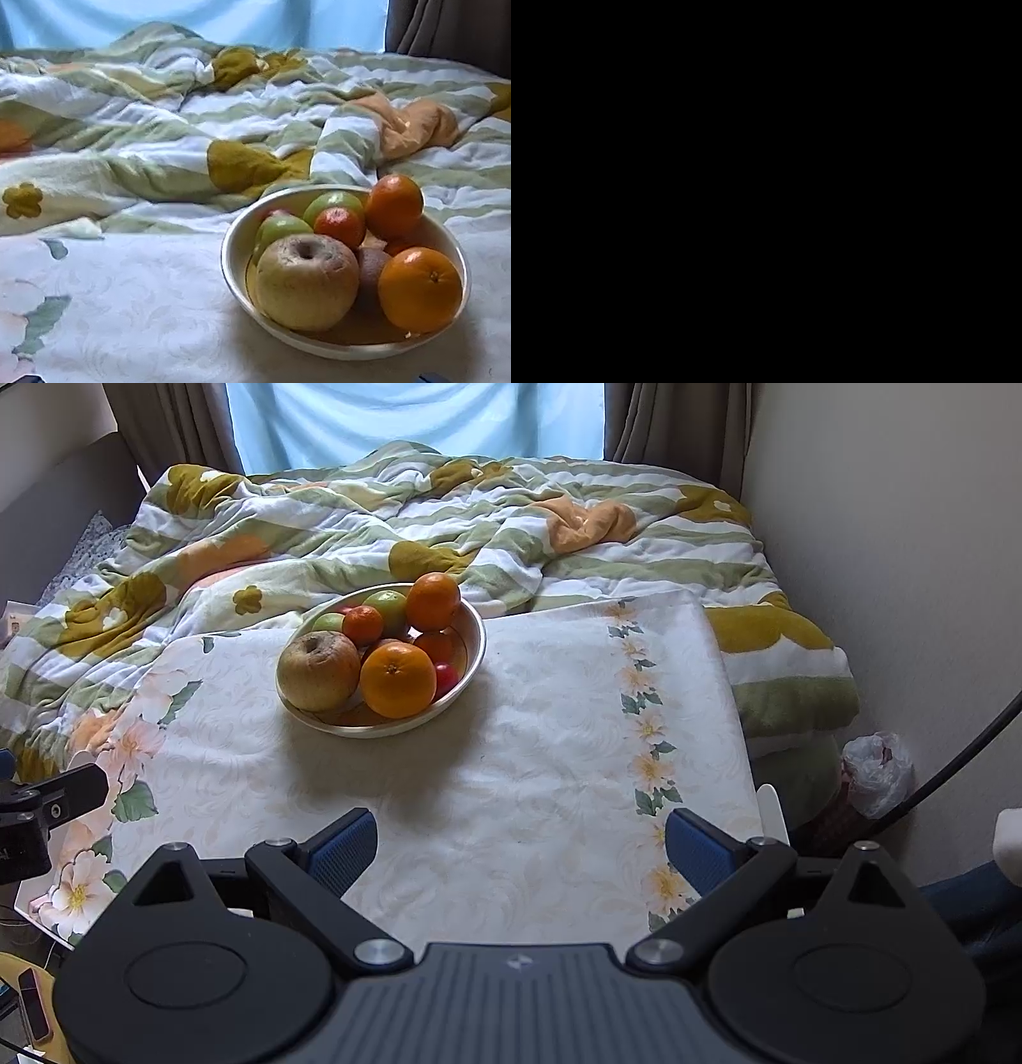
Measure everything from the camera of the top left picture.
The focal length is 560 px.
I'm curious how wide the large yellow-brown apple at (306, 282) is.
A: 4.3 centimeters B: 6.7 centimeters
B
Between the large yellow-brown apple at (306, 282) and the rumpled green-and-white blanket at (3, 177), what's closest to the camera?
A: the rumpled green-and-white blanket B: the large yellow-brown apple
B
